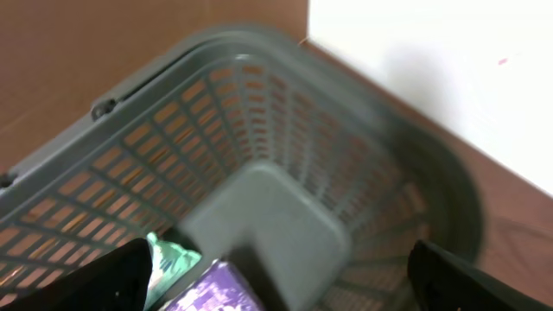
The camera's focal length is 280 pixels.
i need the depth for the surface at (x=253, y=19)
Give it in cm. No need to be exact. 50 cm.
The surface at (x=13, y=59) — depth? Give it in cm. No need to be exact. 28 cm.
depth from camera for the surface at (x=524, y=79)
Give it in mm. 364 mm.
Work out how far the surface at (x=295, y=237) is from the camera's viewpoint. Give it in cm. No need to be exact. 43 cm.
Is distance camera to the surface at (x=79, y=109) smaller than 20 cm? No.
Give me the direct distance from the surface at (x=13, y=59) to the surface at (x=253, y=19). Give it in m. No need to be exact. 0.34 m.
